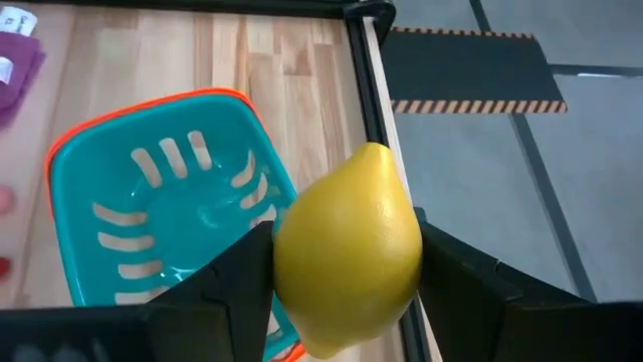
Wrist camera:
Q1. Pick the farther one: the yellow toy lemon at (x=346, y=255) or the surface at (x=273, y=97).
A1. The surface at (x=273, y=97)

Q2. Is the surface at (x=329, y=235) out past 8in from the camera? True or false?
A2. False

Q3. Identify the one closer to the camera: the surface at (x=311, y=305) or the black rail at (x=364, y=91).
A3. The surface at (x=311, y=305)

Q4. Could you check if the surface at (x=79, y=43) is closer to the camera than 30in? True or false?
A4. True

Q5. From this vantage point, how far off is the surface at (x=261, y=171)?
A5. About 12.1in

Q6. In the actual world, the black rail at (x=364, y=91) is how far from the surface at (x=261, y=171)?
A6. About 7.6in

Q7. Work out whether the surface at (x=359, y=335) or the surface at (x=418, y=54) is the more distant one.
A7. The surface at (x=418, y=54)

